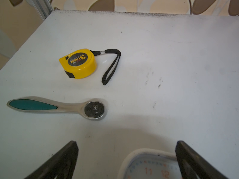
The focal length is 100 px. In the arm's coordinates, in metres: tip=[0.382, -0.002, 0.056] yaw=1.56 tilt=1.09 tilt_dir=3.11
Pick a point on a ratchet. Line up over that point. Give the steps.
Ratchet: pixel (54, 107)
Spot straight below the gripper: (125, 151)
Offset right in the picture: about -0.110 m
Offset up in the picture: about 0.055 m
Picture right, in the arm's axes = (cos(yaw), sin(yaw)) = (cos(1.56), sin(1.56)) = (0.011, 1.000)
Picture up, in the arm's axes = (-sin(yaw), cos(yaw)) = (-1.000, 0.011)
Move = offset right * picture right + offset up * picture up = -0.110 * (0.011, 1.000) + 0.055 * (-1.000, 0.011) = (-0.056, -0.109) m
New position = tip + move = (0.382, -0.002) + (-0.056, -0.109) = (0.326, -0.111) m
Length of the move = sqrt((-0.056)^2 + (-0.109)^2) = 0.123 m
Lined up already (within 0.02 m)? 0.123 >= 0.02, so no
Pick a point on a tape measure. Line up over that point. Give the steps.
Tape measure: pixel (78, 63)
Spot straight below the gripper: (125, 151)
Offset right in the picture: about -0.083 m
Offset up in the picture: about 0.121 m
Picture right, in the arm's axes = (cos(yaw), sin(yaw)) = (cos(1.56), sin(1.56)) = (0.011, 1.000)
Picture up, in the arm's axes = (-sin(yaw), cos(yaw)) = (-1.000, 0.011)
Move = offset right * picture right + offset up * picture up = -0.083 * (0.011, 1.000) + 0.121 * (-1.000, 0.011) = (-0.122, -0.082) m
New position = tip + move = (0.382, -0.002) + (-0.122, -0.082) = (0.260, -0.084) m
Length of the move = sqrt((-0.122)^2 + (-0.082)^2) = 0.147 m
Lined up already (within 0.02 m)? 0.147 >= 0.02, so no
